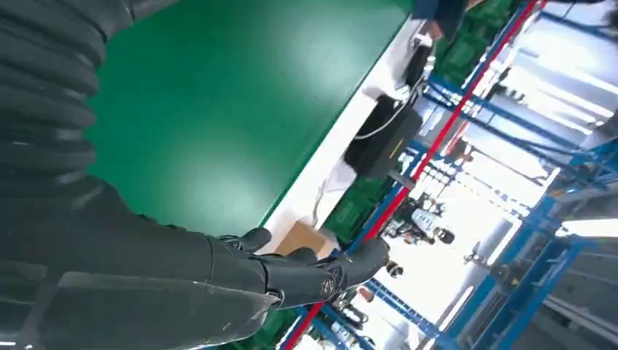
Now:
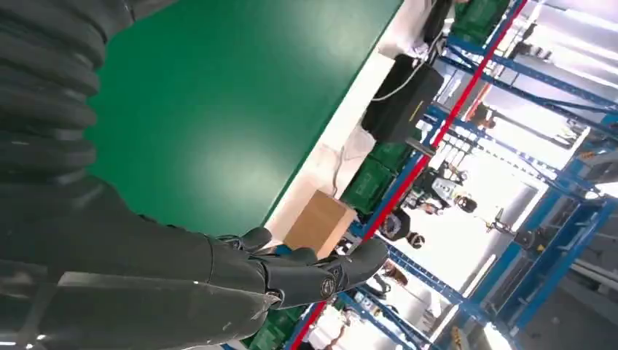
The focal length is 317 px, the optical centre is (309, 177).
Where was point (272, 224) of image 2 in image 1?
hidden
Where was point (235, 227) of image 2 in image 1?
hidden
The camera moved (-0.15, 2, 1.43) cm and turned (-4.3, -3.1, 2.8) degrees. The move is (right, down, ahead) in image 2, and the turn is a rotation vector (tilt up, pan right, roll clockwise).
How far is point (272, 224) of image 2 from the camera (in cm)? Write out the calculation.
In image 1: hidden, so can't triangulate
Depth by eye ≈ 86.3 cm
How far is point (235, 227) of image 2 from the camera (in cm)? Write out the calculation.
In image 1: hidden, so can't triangulate
Depth by eye ≈ 68.9 cm
